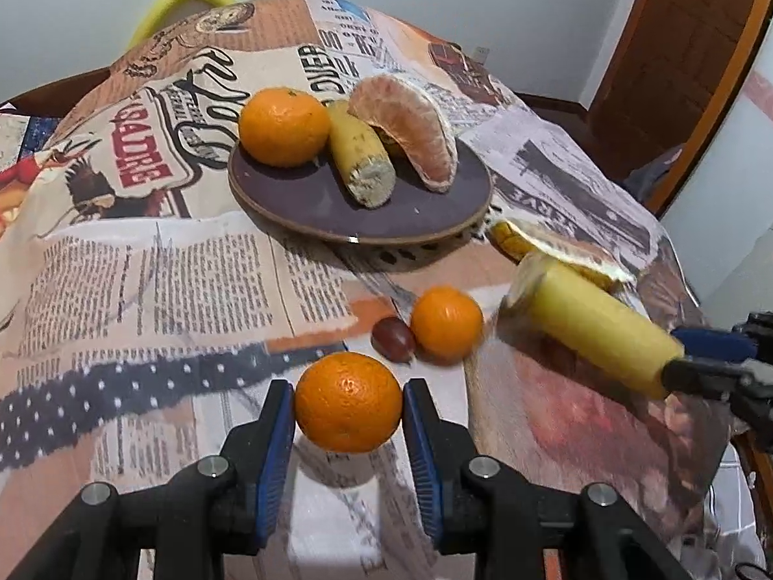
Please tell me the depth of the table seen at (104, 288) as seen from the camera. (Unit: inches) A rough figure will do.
7
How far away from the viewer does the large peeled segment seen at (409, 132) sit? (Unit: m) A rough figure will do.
0.27
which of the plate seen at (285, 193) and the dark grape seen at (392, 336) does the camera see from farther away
plate
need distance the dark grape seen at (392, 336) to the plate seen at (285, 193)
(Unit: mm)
132
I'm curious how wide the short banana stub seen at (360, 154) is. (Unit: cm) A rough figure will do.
4
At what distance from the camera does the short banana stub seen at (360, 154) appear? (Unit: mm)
253
